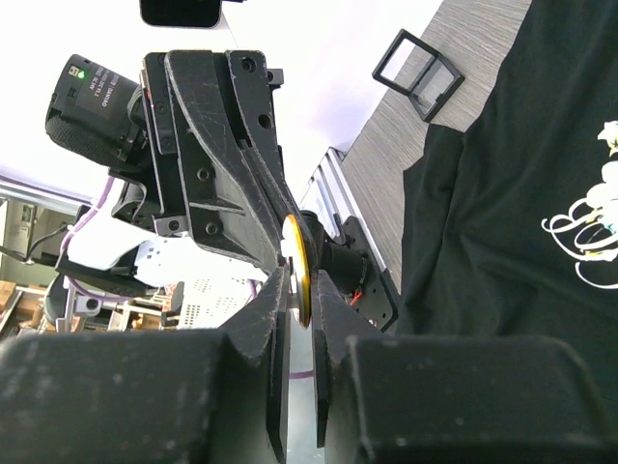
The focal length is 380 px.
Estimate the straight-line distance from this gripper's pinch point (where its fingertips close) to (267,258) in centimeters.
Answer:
2.1

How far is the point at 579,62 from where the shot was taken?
322 mm

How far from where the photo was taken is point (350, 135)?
2.353 ft

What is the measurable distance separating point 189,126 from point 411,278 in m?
0.297

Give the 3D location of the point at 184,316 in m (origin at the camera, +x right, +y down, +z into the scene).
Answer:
(-0.353, 0.238, 1.059)

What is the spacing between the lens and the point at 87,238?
1.430ft

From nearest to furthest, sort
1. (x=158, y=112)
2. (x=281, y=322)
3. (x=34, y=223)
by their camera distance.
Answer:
(x=281, y=322)
(x=158, y=112)
(x=34, y=223)

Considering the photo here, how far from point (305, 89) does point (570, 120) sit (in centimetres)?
42.4

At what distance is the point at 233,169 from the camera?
0.171m

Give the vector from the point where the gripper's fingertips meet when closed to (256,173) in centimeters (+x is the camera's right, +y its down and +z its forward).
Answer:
(-2.2, -4.5, 2.5)

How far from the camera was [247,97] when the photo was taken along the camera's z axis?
19.1 cm

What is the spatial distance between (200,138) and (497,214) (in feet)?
0.940

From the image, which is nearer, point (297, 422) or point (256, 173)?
point (256, 173)

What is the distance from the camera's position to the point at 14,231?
14.140 feet

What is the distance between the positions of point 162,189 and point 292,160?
54.6 cm

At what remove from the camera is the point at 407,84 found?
54.8 cm

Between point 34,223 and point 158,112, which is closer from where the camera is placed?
point 158,112

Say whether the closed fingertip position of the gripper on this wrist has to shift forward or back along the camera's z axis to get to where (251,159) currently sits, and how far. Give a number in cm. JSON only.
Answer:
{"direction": "forward", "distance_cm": 2.9}

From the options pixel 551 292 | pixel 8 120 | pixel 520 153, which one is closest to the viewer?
pixel 551 292

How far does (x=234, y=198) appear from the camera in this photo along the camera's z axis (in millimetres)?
183

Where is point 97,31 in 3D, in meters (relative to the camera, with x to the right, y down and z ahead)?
(-0.292, -0.273, 0.511)

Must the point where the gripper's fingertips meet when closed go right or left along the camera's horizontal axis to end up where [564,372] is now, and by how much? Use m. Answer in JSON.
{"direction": "right", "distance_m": 0.025}

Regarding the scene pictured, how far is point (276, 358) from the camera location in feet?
0.260

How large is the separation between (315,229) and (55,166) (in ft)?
1.659

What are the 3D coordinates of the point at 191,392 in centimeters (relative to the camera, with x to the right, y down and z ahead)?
(-1.1, 1.5, 3.4)

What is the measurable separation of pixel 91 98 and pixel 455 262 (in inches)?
13.22

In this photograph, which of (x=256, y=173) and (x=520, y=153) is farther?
(x=520, y=153)
